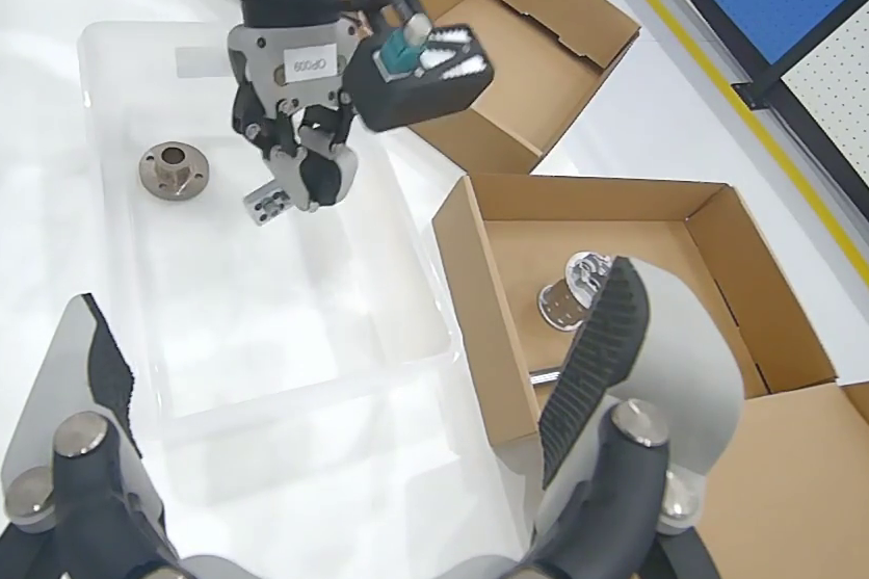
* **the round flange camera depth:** 39.0 cm
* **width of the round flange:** 5.4 cm
